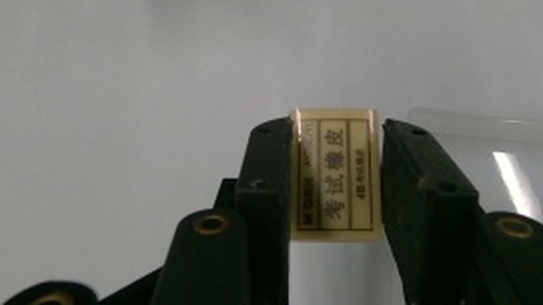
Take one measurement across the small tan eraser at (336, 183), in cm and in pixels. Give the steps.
Physical span ≈ 2.6 cm
Edges: (336, 109), (336, 239)
Span in the image = 239 − 109 = 130 px
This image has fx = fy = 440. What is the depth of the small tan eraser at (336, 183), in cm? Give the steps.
Depth = focal length × physical span / span in the image = 440 × 2.6 / 130 = 8.8 cm
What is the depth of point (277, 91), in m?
0.187
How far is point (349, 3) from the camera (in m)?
0.203
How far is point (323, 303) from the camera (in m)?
0.157
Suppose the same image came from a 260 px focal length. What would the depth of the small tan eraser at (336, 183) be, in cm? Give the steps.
Depth = focal length × physical span / span in the image = 260 × 2.6 / 130 = 5.2 cm
